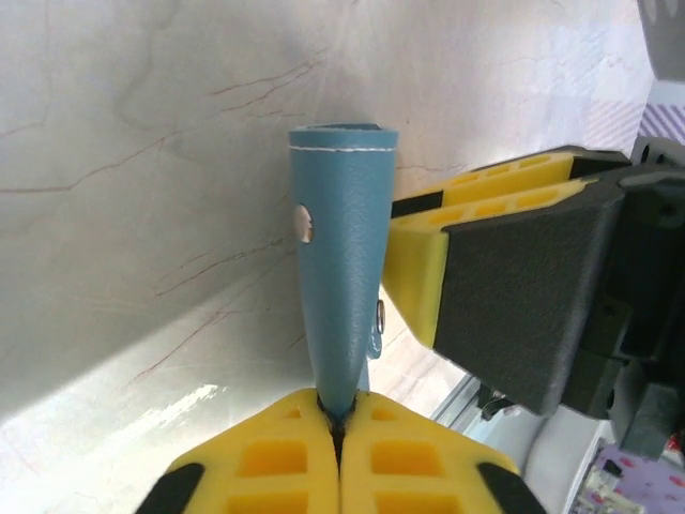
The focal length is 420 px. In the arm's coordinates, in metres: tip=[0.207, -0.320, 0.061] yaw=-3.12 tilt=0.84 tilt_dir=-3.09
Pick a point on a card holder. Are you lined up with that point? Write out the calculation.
Card holder: pixel (343, 268)
Going straight down, the gripper lands at: (221, 338)
Offset right in the picture ~ -0.004 m
Offset up in the picture ~ 0.040 m
Picture right, in the arm's axes = (cos(yaw), sin(yaw)) = (cos(-3.12), sin(-3.12)) = (-1.000, -0.022)
Picture up, in the arm's axes = (-sin(yaw), cos(yaw)) = (0.022, -1.000)
Move = offset right * picture right + offset up * picture up = -0.004 * (-1.000, -0.022) + 0.040 * (0.022, -1.000) = (0.005, -0.040) m
Goal = tip + move = (0.207, -0.320) + (0.005, -0.040) = (0.212, -0.360) m
Distance to move = sqrt(0.005**2 + (-0.040)**2) = 0.040 m
Lined up (within 0.02 m)? 0.040 >= 0.02, so no
